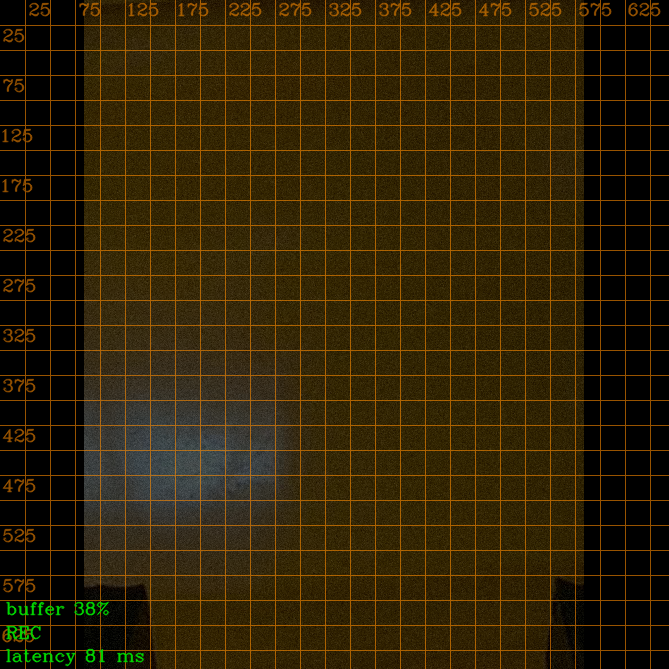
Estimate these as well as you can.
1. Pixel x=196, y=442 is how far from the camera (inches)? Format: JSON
{"estimate_in": 12.5}
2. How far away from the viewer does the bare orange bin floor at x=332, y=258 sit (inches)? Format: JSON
{"estimate_in": 11.2}
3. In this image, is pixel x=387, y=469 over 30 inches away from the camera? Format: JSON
{"estimate": false}
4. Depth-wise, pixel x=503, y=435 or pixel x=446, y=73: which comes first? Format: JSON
{"estimate": "pixel x=446, y=73"}
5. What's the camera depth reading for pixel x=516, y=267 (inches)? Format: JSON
{"estimate_in": 11.4}
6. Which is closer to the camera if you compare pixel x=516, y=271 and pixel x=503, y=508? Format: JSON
{"estimate": "pixel x=516, y=271"}
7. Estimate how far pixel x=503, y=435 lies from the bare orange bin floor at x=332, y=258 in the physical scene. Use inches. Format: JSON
{"estimate_in": 3.7}
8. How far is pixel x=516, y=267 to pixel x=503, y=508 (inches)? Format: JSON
{"estimate_in": 3.9}
